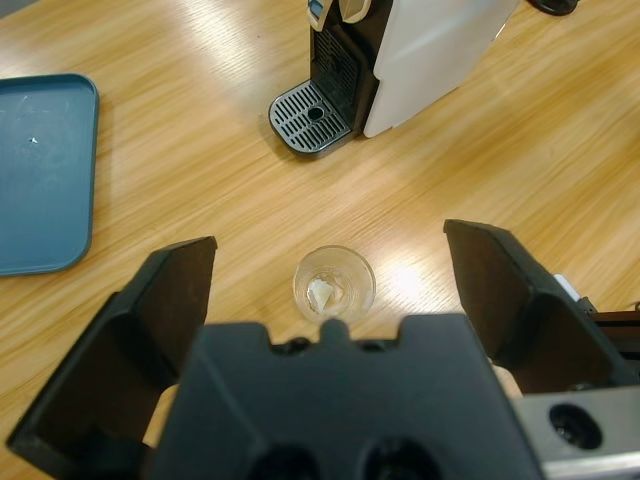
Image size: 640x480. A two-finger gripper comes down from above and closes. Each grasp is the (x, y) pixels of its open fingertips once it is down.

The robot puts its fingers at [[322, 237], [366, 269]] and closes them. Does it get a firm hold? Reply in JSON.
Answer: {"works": false, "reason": "finger_hits_object"}

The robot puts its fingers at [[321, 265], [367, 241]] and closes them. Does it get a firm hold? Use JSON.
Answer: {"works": true}

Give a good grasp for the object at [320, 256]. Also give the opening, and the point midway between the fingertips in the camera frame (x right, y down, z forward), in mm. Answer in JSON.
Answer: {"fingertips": [[341, 284], [360, 237]], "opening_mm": 52, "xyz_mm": [24, 1, 294]}

